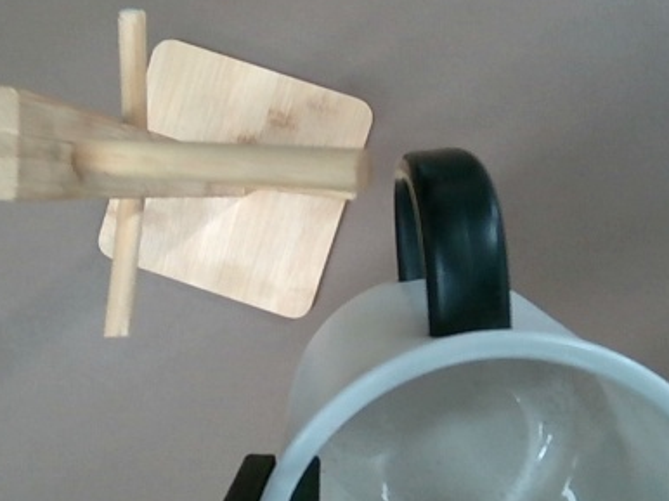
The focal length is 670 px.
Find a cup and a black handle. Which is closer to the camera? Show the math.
Cup: at (468, 427), depth: about 20.2 cm
Black handle: at (444, 198), depth: about 13.3 cm
Comparison: 13.3 < 20.2
Answer: black handle
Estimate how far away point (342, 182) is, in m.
0.150
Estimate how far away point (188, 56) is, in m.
0.467
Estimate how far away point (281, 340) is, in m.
0.493
